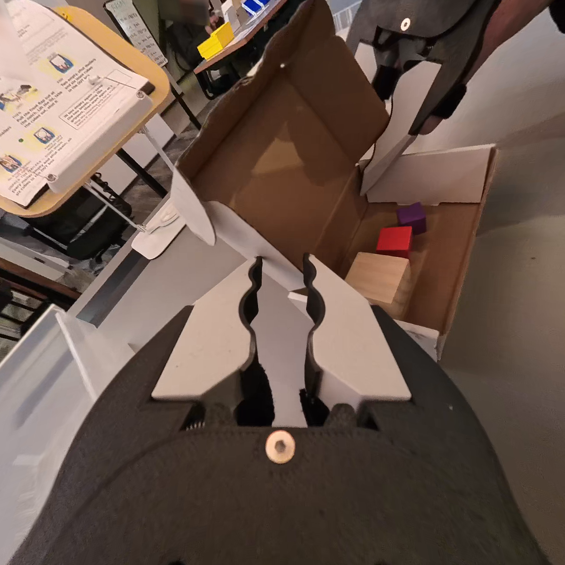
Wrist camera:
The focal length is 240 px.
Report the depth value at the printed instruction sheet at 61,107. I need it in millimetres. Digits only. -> 379
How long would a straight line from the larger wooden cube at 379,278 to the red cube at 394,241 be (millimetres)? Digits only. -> 47
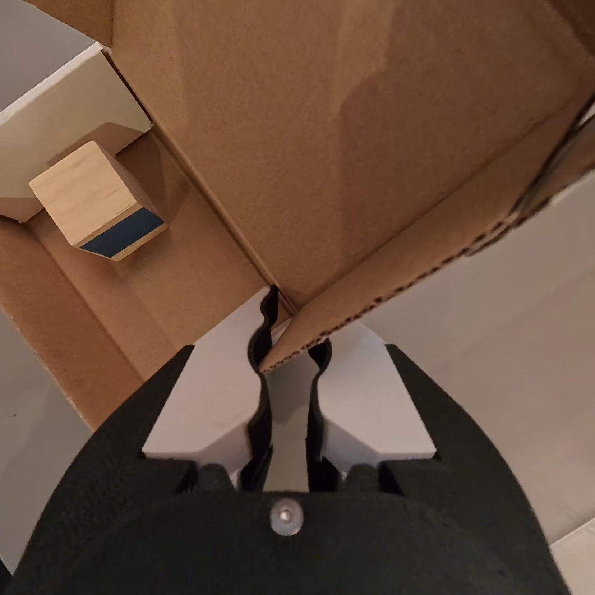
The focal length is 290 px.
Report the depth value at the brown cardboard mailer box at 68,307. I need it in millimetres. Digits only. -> 160
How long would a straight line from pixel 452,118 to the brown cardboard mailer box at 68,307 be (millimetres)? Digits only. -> 193
